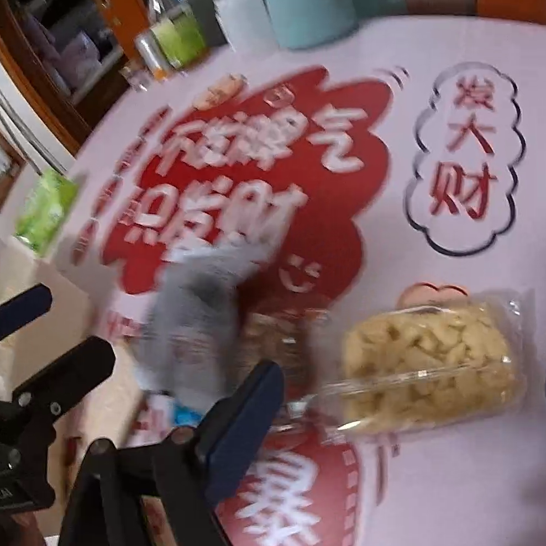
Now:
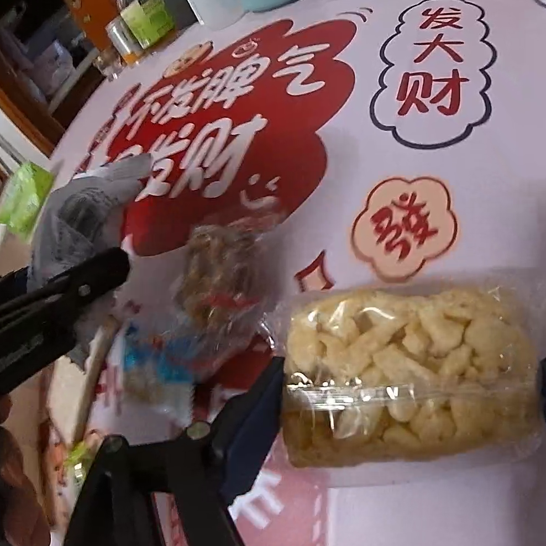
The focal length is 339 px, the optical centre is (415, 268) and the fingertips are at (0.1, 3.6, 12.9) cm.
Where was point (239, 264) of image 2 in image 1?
[294, 358]
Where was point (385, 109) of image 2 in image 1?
[418, 205]
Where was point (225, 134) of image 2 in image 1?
[262, 200]
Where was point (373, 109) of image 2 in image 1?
[407, 203]
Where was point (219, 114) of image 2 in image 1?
[255, 174]
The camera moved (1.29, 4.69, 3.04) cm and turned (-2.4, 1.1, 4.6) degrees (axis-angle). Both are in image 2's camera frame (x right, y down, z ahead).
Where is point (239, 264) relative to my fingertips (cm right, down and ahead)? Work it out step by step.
In image 1: (294, 358)
Lens distortion: too large to triangulate
Estimated depth ≈ 13.5 cm
Right of the camera ≈ -7.7 cm
Down from the camera ≈ -0.2 cm
Offset = (right, down, depth) − fingertips = (-7.7, -0.2, 13.5) − (0.1, 3.6, 12.9) = (-7.8, -3.8, 0.6) cm
If I closed now, would that point be between the fingertips? no
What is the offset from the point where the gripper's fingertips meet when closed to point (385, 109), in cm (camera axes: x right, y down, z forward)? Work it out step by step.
In image 1: (418, 205)
Lens distortion: too large to triangulate
Estimated depth ≈ 19.3 cm
Right of the camera ≈ -1.8 cm
Down from the camera ≈ -9.9 cm
Offset = (right, down, depth) − fingertips = (-1.8, -9.9, 19.3) − (0.1, 3.6, 12.9) = (-1.9, -13.5, 6.4) cm
If I closed now, would that point be between the fingertips? no
